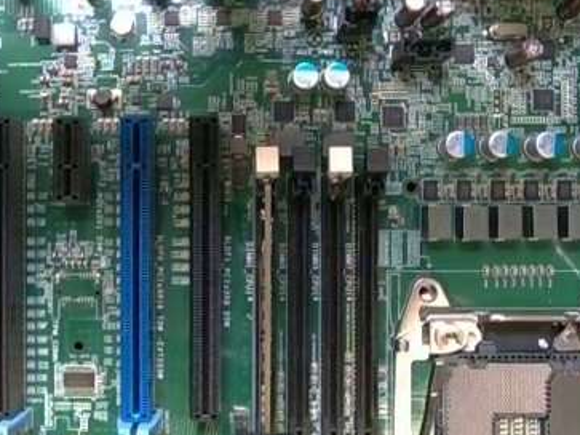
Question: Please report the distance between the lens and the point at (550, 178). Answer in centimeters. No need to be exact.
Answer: ~20 cm

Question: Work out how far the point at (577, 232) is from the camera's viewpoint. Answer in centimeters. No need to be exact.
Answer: ~20 cm

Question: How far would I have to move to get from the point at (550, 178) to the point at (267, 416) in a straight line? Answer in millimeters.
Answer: ~114 mm

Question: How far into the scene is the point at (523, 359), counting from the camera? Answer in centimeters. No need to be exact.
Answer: ~20 cm

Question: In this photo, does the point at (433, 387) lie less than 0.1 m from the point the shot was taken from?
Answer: nope

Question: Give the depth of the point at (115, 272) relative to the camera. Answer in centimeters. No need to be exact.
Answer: ~19 cm

